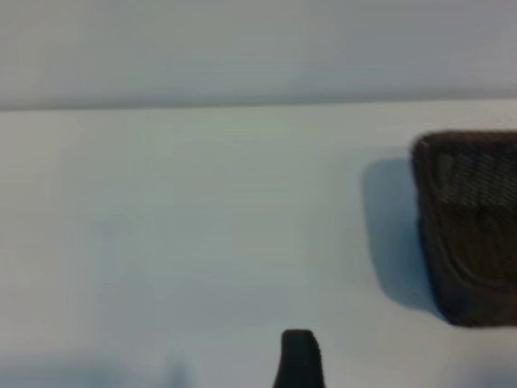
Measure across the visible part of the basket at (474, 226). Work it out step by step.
Actual size ≈ 19.8 cm
Opposite edges: (464, 131), (464, 326)
Apparent size = 326 - 131 = 195 px
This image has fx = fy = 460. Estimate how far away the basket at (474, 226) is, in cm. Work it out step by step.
Depth = focal length × actual size / apparent size = 460 × 19.8 / 195 = 46.7 cm
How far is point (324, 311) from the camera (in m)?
0.451
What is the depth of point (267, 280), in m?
0.469
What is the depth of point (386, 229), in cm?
51.0
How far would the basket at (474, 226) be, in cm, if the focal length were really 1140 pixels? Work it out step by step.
Depth = focal length × actual size / apparent size = 1140 × 19.8 / 195 = 115.8 cm
